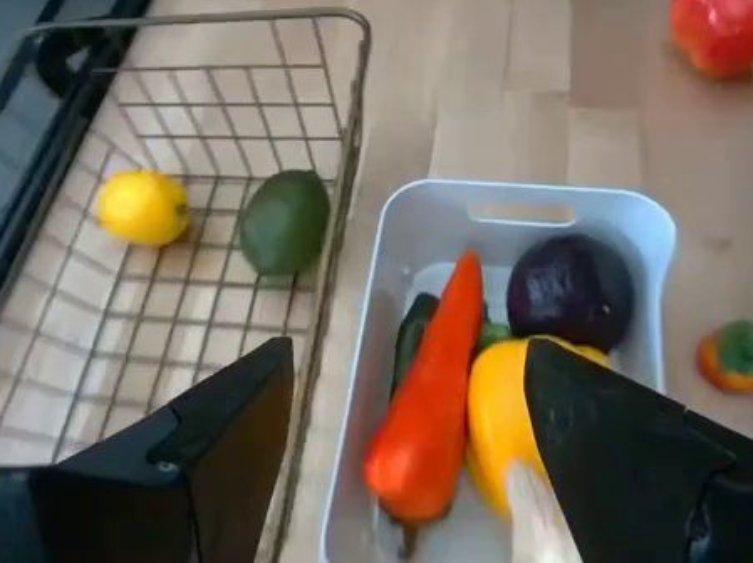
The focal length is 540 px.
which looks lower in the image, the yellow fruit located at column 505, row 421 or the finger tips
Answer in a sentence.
The yellow fruit located at column 505, row 421 is lower in the image.
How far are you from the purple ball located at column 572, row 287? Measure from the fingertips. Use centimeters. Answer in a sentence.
The purple ball located at column 572, row 287 lies roughly 17.8 cm from the fingertips.
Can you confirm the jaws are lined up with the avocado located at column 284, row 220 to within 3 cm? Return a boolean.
false
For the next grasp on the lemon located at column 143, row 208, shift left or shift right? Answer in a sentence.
To grasp the lemon located at column 143, row 208, the jaws have to slide left.
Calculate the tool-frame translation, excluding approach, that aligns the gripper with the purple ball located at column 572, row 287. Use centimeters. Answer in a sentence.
It's 9.0 cm to the right and 4.4 cm down in the gripper's frame.
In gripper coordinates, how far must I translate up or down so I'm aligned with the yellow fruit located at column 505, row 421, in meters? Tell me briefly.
Move 0.085 m down.
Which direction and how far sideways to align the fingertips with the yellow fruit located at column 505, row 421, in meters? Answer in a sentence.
The left-right offset of the yellow fruit located at column 505, row 421 with respect to the end effector is 0.049 m to the right.
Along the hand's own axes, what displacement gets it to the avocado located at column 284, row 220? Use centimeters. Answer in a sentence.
The gripper should go 5.9 cm to the left, 2.8 cm down and 21.3 cm forward.
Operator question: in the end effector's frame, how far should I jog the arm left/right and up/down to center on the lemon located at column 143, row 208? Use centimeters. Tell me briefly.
Go 15.3 cm to the left and 2.8 cm down.
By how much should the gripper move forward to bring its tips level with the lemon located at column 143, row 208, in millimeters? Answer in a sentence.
The axial distance from the jaws to the lemon located at column 143, row 208 is 241 mm.
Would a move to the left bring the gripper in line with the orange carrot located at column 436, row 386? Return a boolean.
false
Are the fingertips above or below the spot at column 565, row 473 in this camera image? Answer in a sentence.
In the camera image, the fingertips are above the spot at column 565, row 473.
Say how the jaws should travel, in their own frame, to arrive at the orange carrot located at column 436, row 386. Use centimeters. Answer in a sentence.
You'd move 2.2 cm to the right, 7.9 cm down and 11.6 cm forward.
